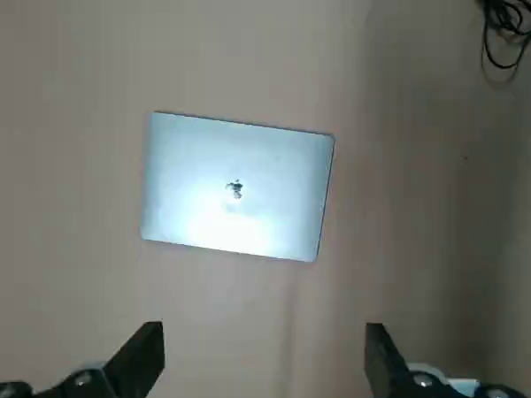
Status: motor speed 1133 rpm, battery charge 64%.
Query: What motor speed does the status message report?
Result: The reported motor speed is 1133 rpm.
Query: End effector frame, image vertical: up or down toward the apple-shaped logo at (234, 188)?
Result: Up in the wrist-cam view.
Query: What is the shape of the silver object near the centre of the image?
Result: Rectangular with rounded corners
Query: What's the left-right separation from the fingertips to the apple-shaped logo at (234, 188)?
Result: Roughly 8.3cm to the left.
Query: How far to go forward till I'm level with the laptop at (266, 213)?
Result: 43.2cm or so.
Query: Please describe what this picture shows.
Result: A closed silver laptop lies on a plain pale surface, with black gripper parts at the bottom edge and a coiled black cable in the upper right corner.
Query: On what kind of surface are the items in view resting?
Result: A plain, pale beige surface
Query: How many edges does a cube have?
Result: Twelve edges
